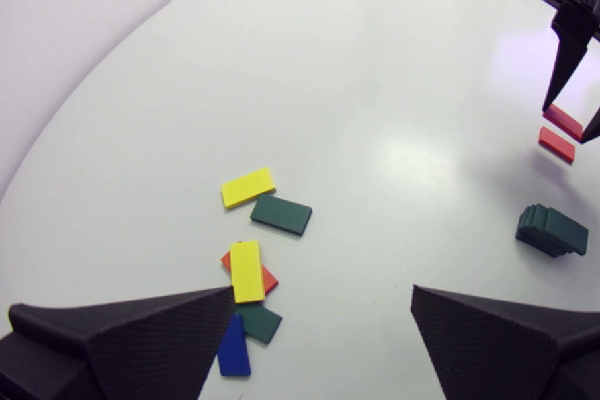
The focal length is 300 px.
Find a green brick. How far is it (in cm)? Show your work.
Location: (276, 212)
Opposite edges: (255, 205), (307, 222)
Span in pixels = √((307 − 255)² + (222 − 205)²) = 55 px
True span ≈ 4.1 cm
Distance = focal length × true span ÷ span in pixels = 300 × 4.1 ÷ 55 = 22.4 cm
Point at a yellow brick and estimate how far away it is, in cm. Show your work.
Location: (256, 184)
Opposite edges: (222, 197), (271, 178)
Span in pixels = √((271 − 222)² + (197 − 178)²) = 53 px
True span ≈ 4.2 cm
Distance = focal length × true span ÷ span in pixels = 300 × 4.2 ÷ 53 = 23.8 cm
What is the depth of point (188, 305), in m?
0.08
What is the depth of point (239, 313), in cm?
19.0
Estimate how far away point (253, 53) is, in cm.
31.2
